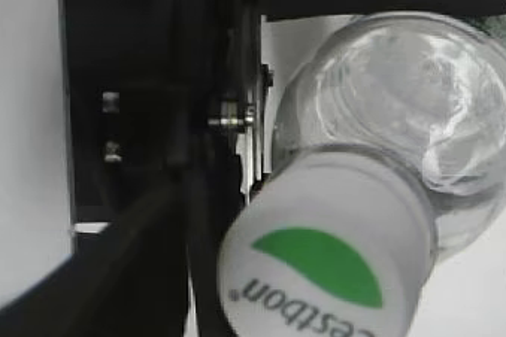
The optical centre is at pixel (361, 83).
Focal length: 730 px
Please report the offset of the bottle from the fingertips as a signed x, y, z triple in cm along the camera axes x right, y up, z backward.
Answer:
(1.1, 1.4, -5.2)
